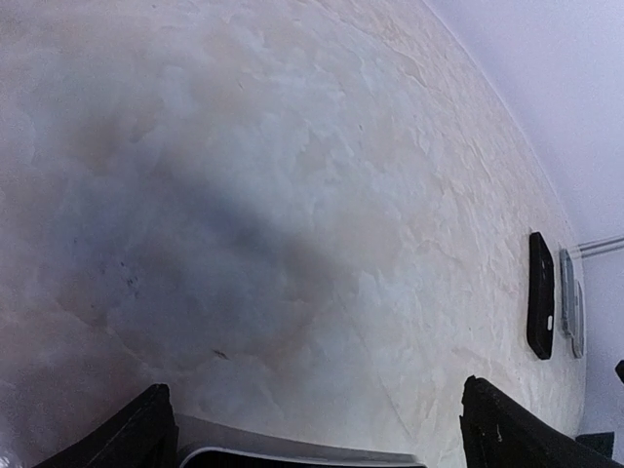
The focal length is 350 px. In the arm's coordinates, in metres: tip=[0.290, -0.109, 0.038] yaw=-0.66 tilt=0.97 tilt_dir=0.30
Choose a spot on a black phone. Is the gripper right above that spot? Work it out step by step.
Black phone: pixel (539, 294)
Going straight down, the gripper lands at: (260, 391)
Offset right in the image: about 0.352 m
Offset up in the image: about 0.045 m
Image right, in the arm's axes = (cos(yaw), sin(yaw)) = (cos(-0.66), sin(-0.66)) = (0.790, -0.613)
Image up, in the arm's axes = (-sin(yaw), cos(yaw)) = (0.613, 0.790)
Move = offset right * image right + offset up * image up = 0.352 * (0.790, -0.613) + 0.045 * (0.613, 0.790) = (0.306, -0.180) m
New position = tip + move = (0.290, -0.109) + (0.306, -0.180) = (0.596, -0.289) m
Distance to move = sqrt(0.306^2 + (-0.180)^2) = 0.355 m
Lined up (within 0.02 m)? 0.355 >= 0.02, so no
